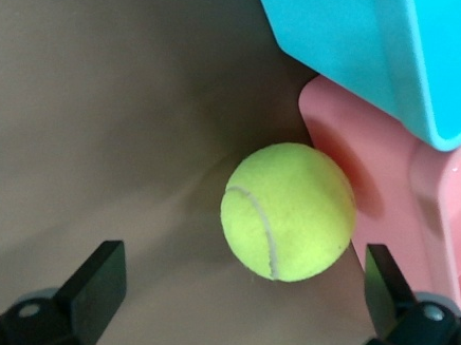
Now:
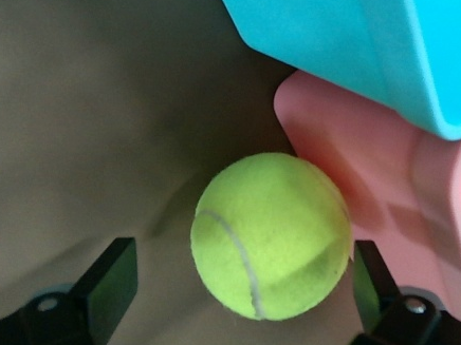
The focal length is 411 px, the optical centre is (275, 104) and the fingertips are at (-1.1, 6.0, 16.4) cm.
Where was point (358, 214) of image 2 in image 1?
[362, 204]
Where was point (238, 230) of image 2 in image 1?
[263, 205]
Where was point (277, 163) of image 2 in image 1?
[299, 152]
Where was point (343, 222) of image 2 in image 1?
[349, 207]
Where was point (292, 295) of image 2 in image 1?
[303, 262]
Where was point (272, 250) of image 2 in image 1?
[290, 223]
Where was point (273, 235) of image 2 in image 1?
[291, 212]
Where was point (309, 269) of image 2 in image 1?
[318, 242]
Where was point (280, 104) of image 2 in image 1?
[304, 101]
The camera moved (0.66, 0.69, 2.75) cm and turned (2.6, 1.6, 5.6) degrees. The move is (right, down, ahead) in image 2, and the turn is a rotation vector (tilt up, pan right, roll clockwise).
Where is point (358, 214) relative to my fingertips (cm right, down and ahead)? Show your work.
In image 1: (362, 204)
Lens distortion: small
Corrected for the turn = (362, 204) rotated by (-2.6, -1.6, -5.6) degrees = (361, 215)
Disparity in x = 361 - 358 = 3 px, too small to triangulate
Depth ≈ 18.8 cm
Right of the camera = (x - centre x) · depth / focal length = (358 - 275) · 18.8 / 411 = 3.8 cm
Down from the camera = (y - centre y) · depth / focal length = (214 - 104) · 18.8 / 411 = 5.0 cm
Offset = (right, down, depth) - fingertips = (3.8, 5.0, 18.8) - (-1.1, 6.0, 16.4) = (4.9, -1.0, 2.4) cm
Between the fingers? no
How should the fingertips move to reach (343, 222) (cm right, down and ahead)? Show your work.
In image 1: (349, 207)
Lens distortion: small
Corrected for the turn = (349, 207) rotated by (-2.6, -1.6, -5.6) degrees = (349, 219)
Disparity in x = 349 - 343 = 6 px, too small to triangulate
Depth ≈ 16.3 cm
Right of the camera = (x - centre x) · depth / focal length = (343 - 275) · 16.3 / 411 = 2.7 cm
Down from the camera = (y - centre y) · depth / focal length = (222 - 104) · 16.3 / 411 = 4.7 cm
Offset = (right, down, depth) - fingertips = (2.7, 4.7, 16.3) - (-1.1, 6.0, 16.4) = (3.8, -1.3, -0.1) cm
Between the fingers? maybe
